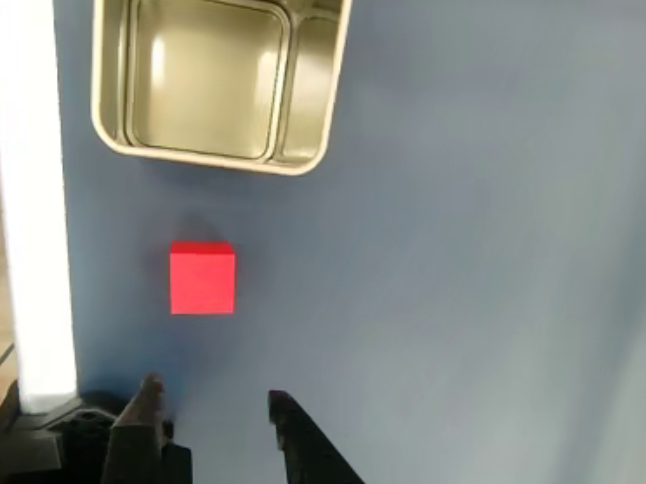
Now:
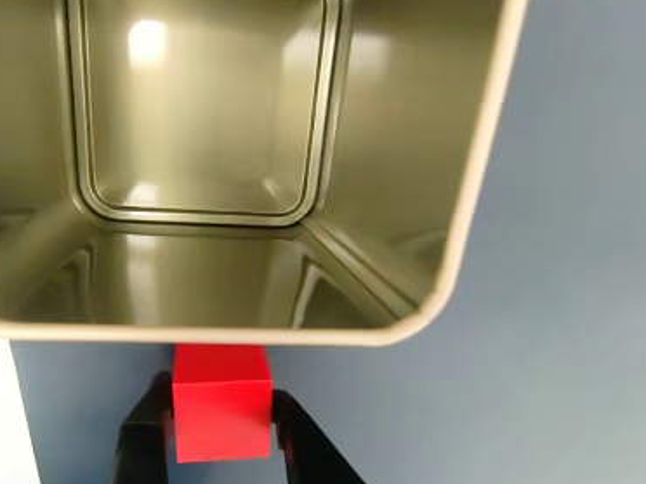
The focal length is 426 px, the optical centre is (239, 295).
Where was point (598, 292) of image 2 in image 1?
[479, 254]
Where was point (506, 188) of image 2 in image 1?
[411, 174]
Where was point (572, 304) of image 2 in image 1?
[460, 262]
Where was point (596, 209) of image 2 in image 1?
[474, 193]
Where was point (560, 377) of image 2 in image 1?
[454, 318]
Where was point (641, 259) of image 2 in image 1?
[508, 232]
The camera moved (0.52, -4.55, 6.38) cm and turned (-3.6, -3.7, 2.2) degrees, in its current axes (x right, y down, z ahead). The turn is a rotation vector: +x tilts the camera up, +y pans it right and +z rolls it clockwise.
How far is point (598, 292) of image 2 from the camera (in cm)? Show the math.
Same point in image 1: (479, 254)
Lens distortion: small
Corrected for the turn = (479, 254) rotated by (3.6, 3.7, -2.2) degrees = (517, 214)
Shift in x = 517 − 598 = -81 px
Pixels from centre = 517 − 239 = 278 px
Depth = (focal length × move right − pixels from centre × move ahead) ÷ shift = (426 × 0.52 − 278 × 6.38) ÷ (-81) = (221.52 − 1773.64) ÷ (-81) = -1552.12 ÷ (-81) = 19.2 cm
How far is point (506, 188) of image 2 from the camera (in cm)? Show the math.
Same point in image 1: (411, 174)
Lens distortion: small
Corrected for the turn = (411, 174) rotated by (3.6, 3.7, -2.2) degrees = (442, 133)
Shift in x = 442 − 506 = -64 px
Pixels from centre = 442 − 239 = 203 px
Depth = (focal length × move right − pixels from centre × move ahead) ÷ shift = (426 × 0.52 − 203 × 6.38) ÷ (-64) = (221.52 − 1295.14) ÷ (-64) = -1073.62 ÷ (-64) = 16.8 cm
